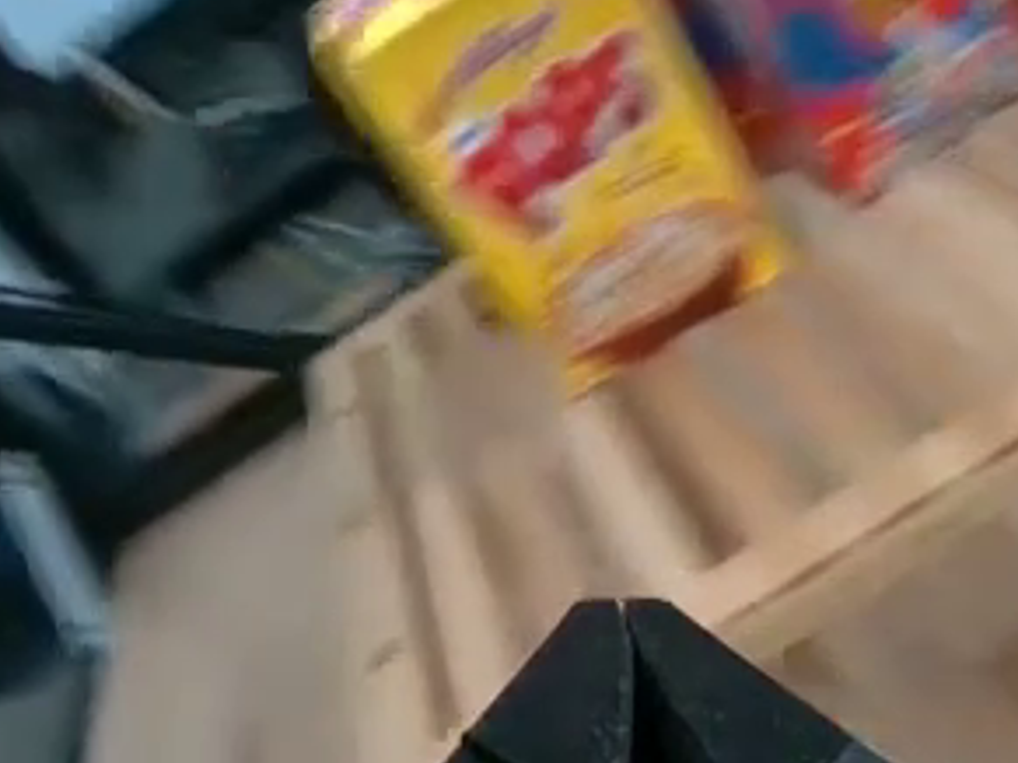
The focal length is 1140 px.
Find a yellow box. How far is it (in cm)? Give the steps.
Position in the image: (509, 64)
Edge pixels: (430, 218), (682, 41)
Apparent size = sqrt((682 - 430)^2 + (218 - 41)^2) = 308 px
Real size ≈ 8.1 cm
Depth = focal length * real size / apparent size = 1140 * 8.1 / 308 = 30.0 cm
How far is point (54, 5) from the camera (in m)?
2.570
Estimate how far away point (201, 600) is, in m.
0.737
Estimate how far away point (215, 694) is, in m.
0.650
